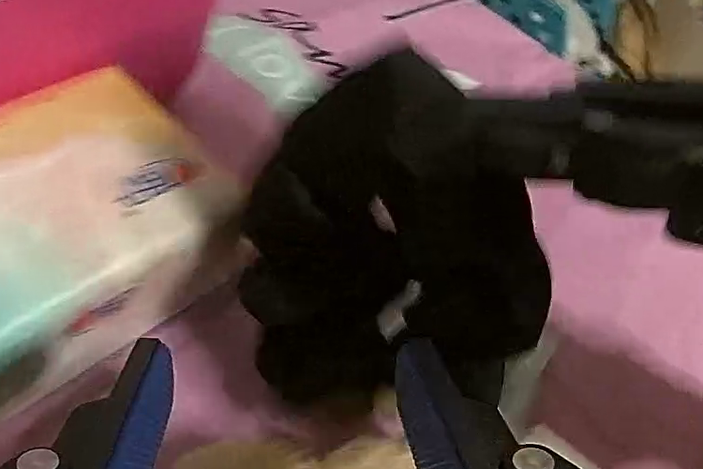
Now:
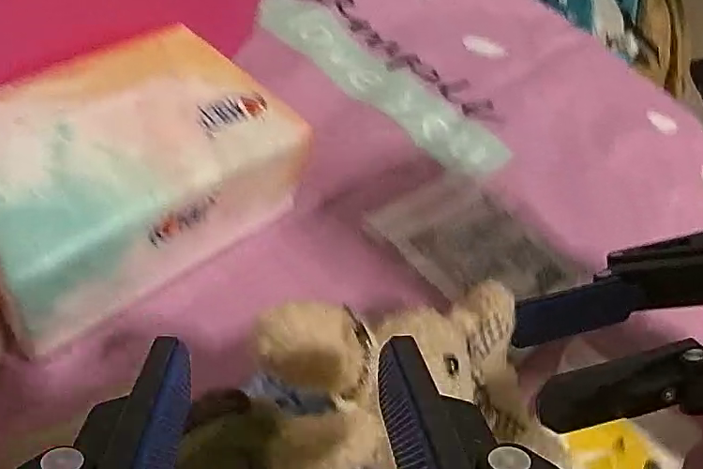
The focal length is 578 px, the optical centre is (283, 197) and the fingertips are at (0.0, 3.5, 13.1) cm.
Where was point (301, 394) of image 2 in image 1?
out of view
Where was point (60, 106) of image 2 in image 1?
out of view
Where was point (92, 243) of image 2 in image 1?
out of view
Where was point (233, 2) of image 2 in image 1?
[173, 39]
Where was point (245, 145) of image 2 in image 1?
[170, 223]
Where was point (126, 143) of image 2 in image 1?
[36, 223]
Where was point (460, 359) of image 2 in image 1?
out of view
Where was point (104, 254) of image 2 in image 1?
[5, 361]
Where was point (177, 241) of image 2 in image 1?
[92, 333]
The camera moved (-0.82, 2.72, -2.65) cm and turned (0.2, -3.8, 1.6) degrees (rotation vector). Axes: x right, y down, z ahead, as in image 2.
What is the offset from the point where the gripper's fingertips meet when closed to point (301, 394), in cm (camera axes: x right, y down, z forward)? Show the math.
Match in image 1: out of view, so can't triangulate
Estimated depth ≈ 13.1 cm
Right of the camera ≈ 0.4 cm
Down from the camera ≈ 4.7 cm
From the fingertips = (right, down, depth) - fingertips = (0.4, 4.7, 13.1) - (0.0, 3.5, 13.1) = (0.4, 1.2, 0.0) cm
Between the fingers? maybe
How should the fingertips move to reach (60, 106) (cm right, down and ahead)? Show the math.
Match in image 1: out of view, so can't triangulate
Estimated depth ≈ 18.5 cm
Right of the camera ≈ -7.6 cm
Down from the camera ≈ -3.1 cm
From the fingertips = (right, down, depth) - fingertips = (-7.6, -3.1, 18.5) - (0.0, 3.5, 13.1) = (-7.6, -6.6, 5.4) cm
Between the fingers? no
